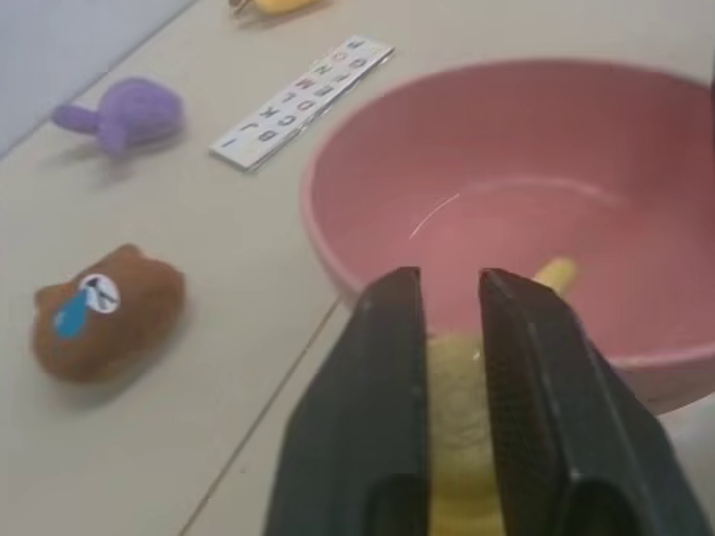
is the brown toy at 108,315 thinner than 0.2 m across
(yes/no) Answer: yes
Is the brown toy at 108,315 nearer the camera than the printed strip at 303,102, or is it the reverse? Answer: the brown toy
